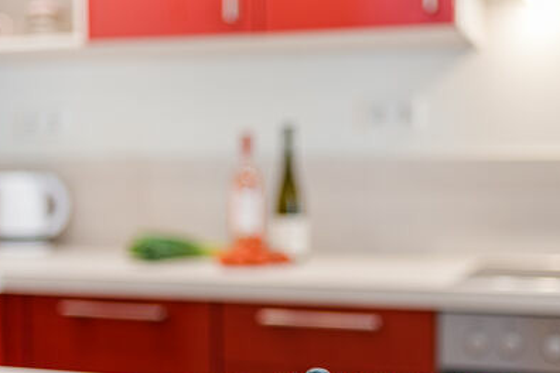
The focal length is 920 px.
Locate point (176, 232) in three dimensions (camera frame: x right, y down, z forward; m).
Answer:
(-0.34, 0.15, 3.00)

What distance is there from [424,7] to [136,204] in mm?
1198

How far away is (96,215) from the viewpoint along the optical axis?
3.09m

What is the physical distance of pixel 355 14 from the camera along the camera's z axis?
2423 mm

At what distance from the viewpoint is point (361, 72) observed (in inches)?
111

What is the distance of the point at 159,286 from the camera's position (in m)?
2.29

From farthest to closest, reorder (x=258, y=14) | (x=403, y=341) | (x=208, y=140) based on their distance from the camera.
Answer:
(x=208, y=140) → (x=258, y=14) → (x=403, y=341)

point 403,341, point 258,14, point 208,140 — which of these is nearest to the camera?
point 403,341

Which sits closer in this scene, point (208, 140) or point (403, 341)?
point (403, 341)

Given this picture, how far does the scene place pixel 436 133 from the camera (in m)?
2.75

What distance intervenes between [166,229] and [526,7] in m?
1.31

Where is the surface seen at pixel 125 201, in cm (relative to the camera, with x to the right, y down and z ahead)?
(-51, 5, 306)

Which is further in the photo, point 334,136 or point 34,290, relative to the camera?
point 334,136

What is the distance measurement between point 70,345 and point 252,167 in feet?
2.61

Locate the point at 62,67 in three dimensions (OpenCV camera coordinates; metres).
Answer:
(-0.72, -0.40, 3.12)

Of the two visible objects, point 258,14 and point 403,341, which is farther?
point 258,14

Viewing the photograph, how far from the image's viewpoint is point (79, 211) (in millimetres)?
3103

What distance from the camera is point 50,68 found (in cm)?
314

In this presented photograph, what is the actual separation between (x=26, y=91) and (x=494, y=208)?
1.61m

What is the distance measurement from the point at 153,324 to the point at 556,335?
980 millimetres

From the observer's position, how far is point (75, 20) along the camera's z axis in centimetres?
278

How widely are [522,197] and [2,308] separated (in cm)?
148

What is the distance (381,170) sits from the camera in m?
2.79
